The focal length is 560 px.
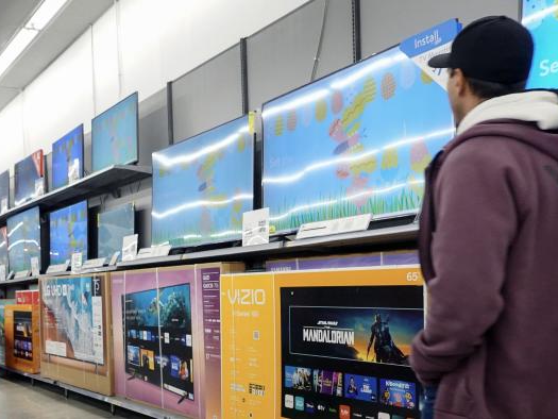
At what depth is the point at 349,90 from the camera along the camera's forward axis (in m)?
2.67

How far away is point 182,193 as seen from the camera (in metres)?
3.93

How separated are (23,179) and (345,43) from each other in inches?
239

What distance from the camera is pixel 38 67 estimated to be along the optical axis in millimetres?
7822

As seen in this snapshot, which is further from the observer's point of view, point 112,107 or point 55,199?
point 55,199

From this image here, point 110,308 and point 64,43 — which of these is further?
point 64,43

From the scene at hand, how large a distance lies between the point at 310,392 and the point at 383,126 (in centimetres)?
117

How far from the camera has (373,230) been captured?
2337 millimetres

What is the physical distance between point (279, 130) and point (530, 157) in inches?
85.2

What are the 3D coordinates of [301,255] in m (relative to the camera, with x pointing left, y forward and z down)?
(-0.12, 3.13, 0.26)

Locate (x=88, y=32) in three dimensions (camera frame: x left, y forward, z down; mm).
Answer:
(2120, 6437, -1977)

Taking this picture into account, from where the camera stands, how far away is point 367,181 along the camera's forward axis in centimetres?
254

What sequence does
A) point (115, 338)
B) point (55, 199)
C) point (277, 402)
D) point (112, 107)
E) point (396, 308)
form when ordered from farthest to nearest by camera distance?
point (55, 199) → point (112, 107) → point (115, 338) → point (277, 402) → point (396, 308)

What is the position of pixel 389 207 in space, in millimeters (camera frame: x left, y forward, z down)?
(-477, 2411, -7)

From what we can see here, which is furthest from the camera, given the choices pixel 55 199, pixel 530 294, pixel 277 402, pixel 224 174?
pixel 55 199

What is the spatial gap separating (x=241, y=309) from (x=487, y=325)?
66.2 inches

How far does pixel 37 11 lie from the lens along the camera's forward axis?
5.99m

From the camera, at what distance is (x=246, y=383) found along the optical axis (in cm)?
247

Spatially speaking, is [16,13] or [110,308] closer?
[110,308]

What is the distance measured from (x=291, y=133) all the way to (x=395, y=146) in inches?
29.9

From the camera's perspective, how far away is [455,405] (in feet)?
3.29

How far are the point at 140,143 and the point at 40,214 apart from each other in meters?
2.70

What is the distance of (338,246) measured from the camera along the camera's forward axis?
281cm
